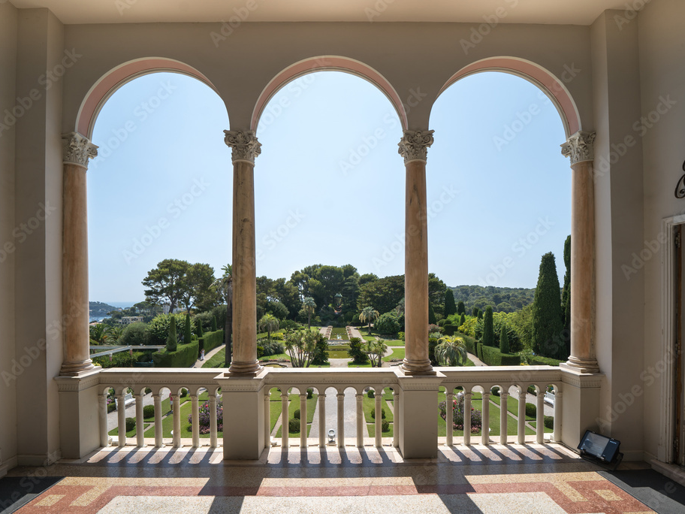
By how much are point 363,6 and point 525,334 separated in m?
36.8

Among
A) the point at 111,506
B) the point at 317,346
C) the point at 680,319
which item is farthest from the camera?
the point at 317,346

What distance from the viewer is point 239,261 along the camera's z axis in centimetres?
631

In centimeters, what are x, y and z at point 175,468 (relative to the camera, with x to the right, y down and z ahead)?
(-269, 340, 570)

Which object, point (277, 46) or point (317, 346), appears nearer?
point (277, 46)

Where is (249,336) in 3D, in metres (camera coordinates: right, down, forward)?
(-1.65, 1.40, 6.32)

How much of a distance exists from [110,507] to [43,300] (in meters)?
3.46

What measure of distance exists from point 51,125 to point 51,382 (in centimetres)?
443

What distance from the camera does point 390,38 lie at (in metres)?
6.66

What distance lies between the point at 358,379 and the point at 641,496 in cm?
418

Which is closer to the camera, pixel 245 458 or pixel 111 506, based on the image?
pixel 111 506

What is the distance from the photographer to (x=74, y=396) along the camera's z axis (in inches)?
238

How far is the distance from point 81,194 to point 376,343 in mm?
29539

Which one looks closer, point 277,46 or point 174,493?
point 174,493

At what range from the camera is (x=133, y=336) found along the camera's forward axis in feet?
124

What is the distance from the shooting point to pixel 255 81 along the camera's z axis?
652cm

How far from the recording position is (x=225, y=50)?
21.4 ft

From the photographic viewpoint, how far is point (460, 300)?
180 feet

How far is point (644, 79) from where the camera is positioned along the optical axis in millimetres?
6469

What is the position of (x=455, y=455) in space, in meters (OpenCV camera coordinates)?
(1.92, 3.39, 6.24)

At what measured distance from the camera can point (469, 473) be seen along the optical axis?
18.5 feet

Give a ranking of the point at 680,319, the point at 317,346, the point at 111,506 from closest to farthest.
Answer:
the point at 111,506 < the point at 680,319 < the point at 317,346

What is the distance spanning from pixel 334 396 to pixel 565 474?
1962cm
